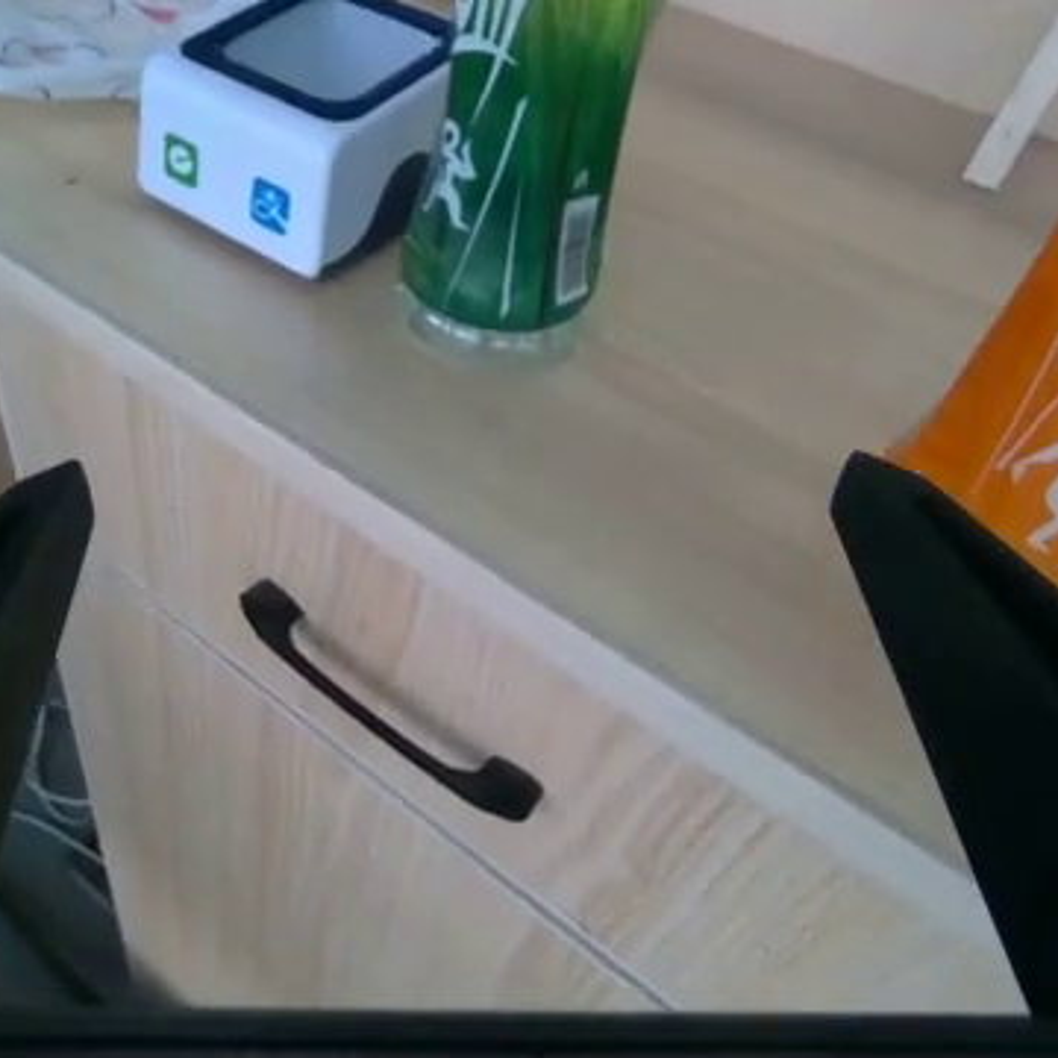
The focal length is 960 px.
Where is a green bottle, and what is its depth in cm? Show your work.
Pixel: (504, 245)
Opposite edges: (437, 150), (609, 189)
Size in pixels = √((609 - 437)² + (189 - 150)²) = 176 px
Physical size ≈ 5.5 cm
Depth = focal length × physical size / size in pixels = 960 × 5.5 / 176 = 30.0 cm
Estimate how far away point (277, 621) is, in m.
0.329
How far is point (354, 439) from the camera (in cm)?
31.5
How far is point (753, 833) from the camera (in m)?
0.259
